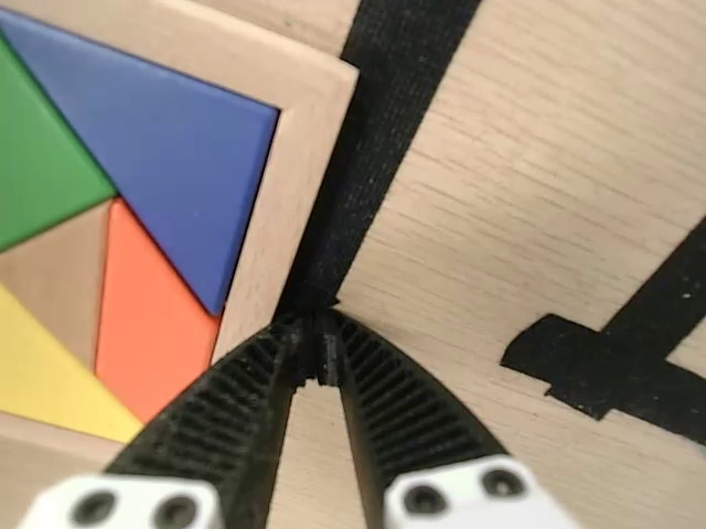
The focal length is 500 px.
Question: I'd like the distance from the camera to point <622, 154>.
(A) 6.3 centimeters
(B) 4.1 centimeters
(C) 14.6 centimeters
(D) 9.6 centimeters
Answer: (D) 9.6 centimeters

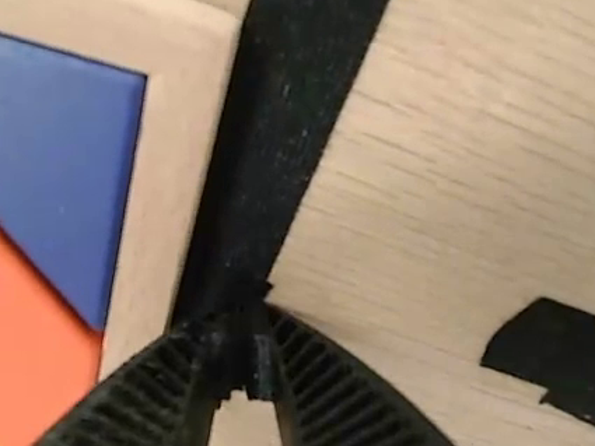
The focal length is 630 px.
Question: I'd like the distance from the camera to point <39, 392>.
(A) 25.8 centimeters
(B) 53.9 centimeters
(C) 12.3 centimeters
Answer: (C) 12.3 centimeters

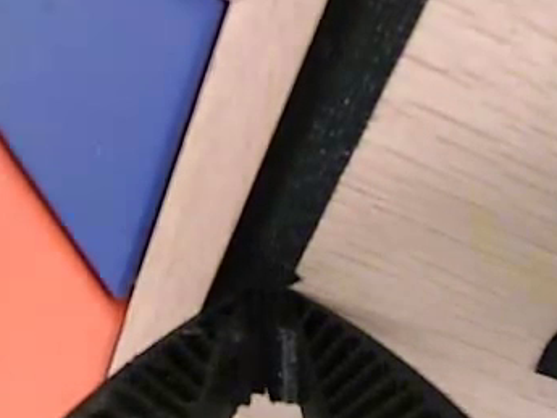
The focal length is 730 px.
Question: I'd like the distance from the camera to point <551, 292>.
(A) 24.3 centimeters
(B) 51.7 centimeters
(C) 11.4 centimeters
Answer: (C) 11.4 centimeters

